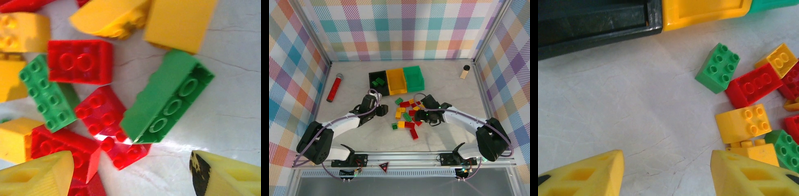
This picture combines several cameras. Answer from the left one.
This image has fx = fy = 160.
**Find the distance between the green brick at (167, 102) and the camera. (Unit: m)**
0.099

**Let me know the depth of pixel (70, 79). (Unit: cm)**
12.7

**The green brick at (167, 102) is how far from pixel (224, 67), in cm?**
5.1

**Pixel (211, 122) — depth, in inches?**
4.8

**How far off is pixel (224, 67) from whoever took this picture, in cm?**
11.1

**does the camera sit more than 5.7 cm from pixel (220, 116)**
yep

